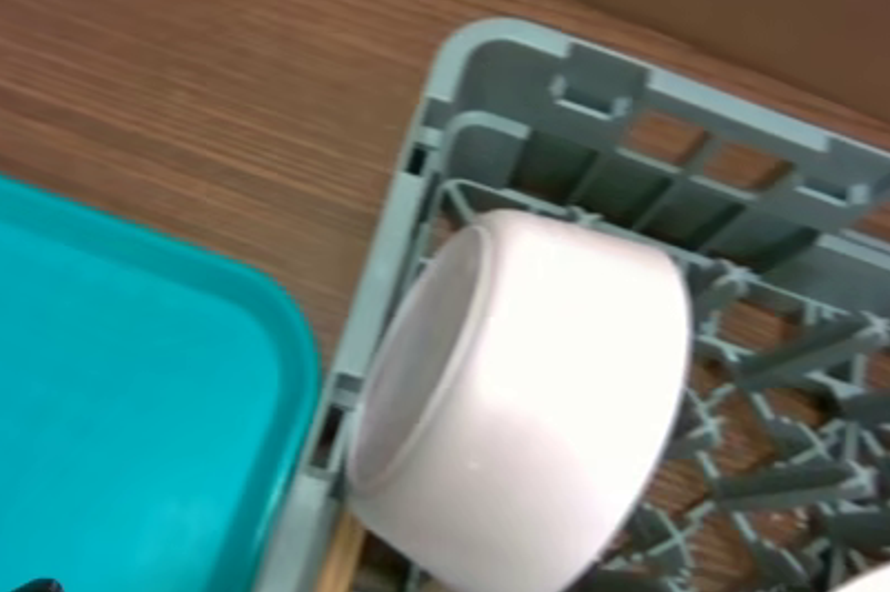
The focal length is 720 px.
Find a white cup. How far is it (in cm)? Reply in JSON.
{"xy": [520, 397], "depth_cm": 16.3}
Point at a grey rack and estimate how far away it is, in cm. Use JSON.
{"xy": [535, 105], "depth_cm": 26.2}
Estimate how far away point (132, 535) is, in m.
0.271
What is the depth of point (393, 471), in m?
0.173
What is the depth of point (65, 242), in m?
0.297
